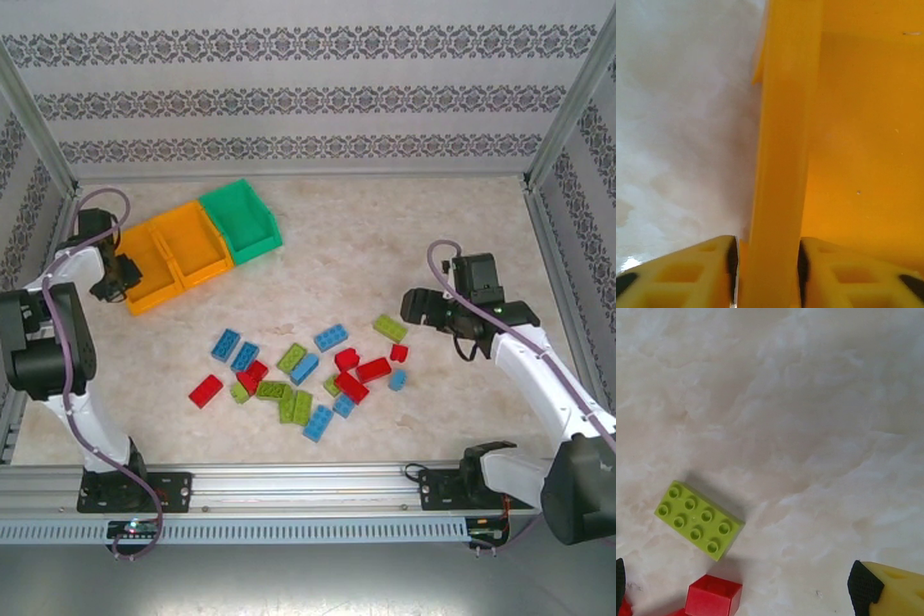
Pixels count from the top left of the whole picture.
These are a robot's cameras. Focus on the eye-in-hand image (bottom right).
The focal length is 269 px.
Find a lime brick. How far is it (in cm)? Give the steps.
Location: (698, 521)
Opposite edges: (663, 496), (732, 542)
Apparent size = sqrt((732 - 663)^2 + (542 - 496)^2) = 83 px
True size ≈ 6.5 cm
Distance from the camera = focal length * true size / apparent size = 269 * 6.5 / 83 = 21.1 cm
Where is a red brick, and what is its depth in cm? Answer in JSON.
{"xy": [715, 601], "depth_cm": 17.9}
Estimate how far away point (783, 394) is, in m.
0.214
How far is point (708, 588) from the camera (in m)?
0.186
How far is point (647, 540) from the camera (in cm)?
23.1
